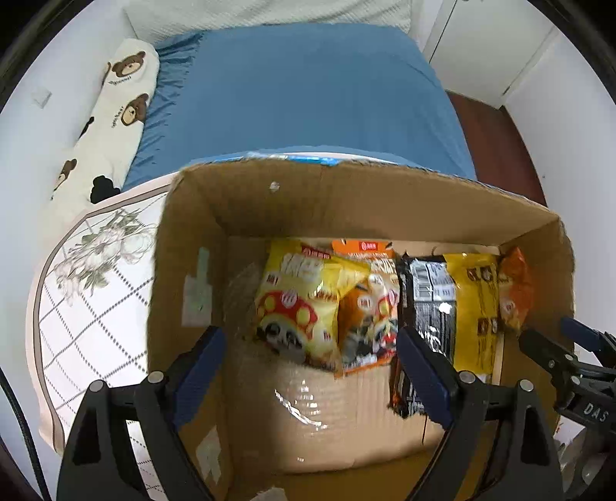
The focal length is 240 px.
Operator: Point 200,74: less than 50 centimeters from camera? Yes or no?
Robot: no
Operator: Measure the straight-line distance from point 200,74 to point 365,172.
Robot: about 104.4 centimeters
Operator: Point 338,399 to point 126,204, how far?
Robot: about 35.3 centimeters
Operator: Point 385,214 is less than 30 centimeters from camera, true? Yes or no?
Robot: yes
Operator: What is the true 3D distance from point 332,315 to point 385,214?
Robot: about 8.1 centimeters
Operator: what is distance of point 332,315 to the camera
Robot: about 15.4 centimeters
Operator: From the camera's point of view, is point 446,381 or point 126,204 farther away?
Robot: point 126,204
